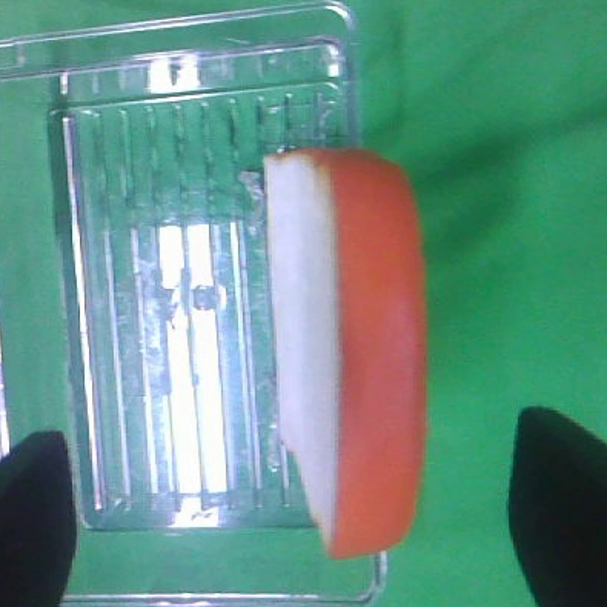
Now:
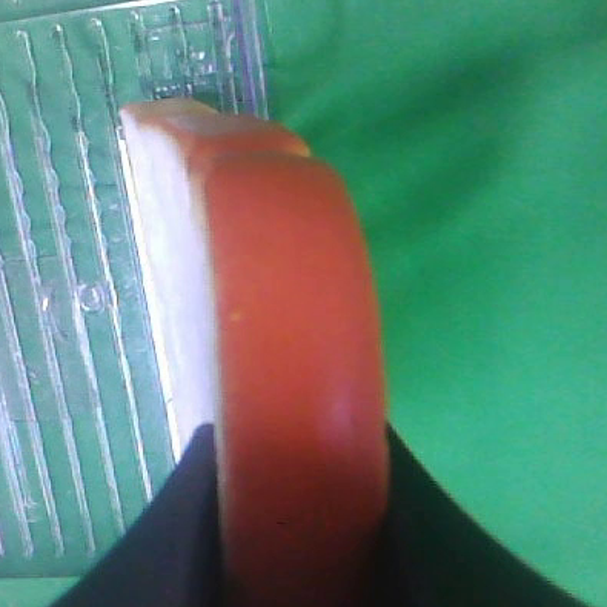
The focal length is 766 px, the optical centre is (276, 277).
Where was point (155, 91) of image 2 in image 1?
[267, 149]
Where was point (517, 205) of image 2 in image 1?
[523, 240]
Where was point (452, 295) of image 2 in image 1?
[476, 305]
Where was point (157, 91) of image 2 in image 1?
[269, 149]
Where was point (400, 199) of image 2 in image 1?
[439, 232]
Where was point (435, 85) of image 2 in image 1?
[467, 153]
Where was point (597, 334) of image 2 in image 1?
[581, 337]
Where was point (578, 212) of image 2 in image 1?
[567, 247]
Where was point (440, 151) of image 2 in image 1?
[469, 199]
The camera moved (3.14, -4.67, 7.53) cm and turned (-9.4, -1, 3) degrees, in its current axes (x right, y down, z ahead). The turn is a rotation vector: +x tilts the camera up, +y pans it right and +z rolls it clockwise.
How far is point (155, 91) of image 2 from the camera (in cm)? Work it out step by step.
Match in image 1: (267, 149)
Lens distortion: small
Corrected for the turn = (267, 149) rotated by (9.4, 1, -3) degrees = (270, 15)
Parallax in x = 270 − 155 = 115 px
Pixels from centre = 270 − 276 = -6 px
Depth = (focal length × move right − pixels from centre × move ahead) / parallax = (766 × 3.14 − (-6) × 7.53) / 115 = (2405.24 − (-45.18)) / 115 = 2450.42 / 115 = 21.3 cm
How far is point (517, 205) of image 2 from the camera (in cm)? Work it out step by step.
Match in image 1: (523, 240)
Lens distortion: small
Corrected for the turn = (523, 240) rotated by (9.4, 1, -3) degrees = (538, 98)
Parallax in y = 98 − 205 = -107 px
Pixels from centre = 98 − 277 = -179 px
Depth = (focal length × move down − pixels from centre × move ahead) / parallax = (766 × (-4.67) − (-179) × 7.53) / (-107) = (-3577.22 − (-1347.87)) / (-107) = -2229.35 / (-107) = 20.8 cm
